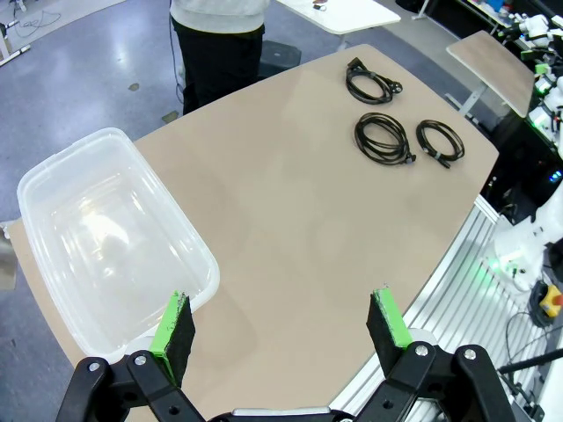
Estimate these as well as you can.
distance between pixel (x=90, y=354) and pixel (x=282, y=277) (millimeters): 323
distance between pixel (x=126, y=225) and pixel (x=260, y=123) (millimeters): 364
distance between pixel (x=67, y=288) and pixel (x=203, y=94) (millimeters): 766
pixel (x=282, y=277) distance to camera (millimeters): 525
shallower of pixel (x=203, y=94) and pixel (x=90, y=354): pixel (x=90, y=354)
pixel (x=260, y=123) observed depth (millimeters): 688
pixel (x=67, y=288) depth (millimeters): 383
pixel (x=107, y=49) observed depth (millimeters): 2036
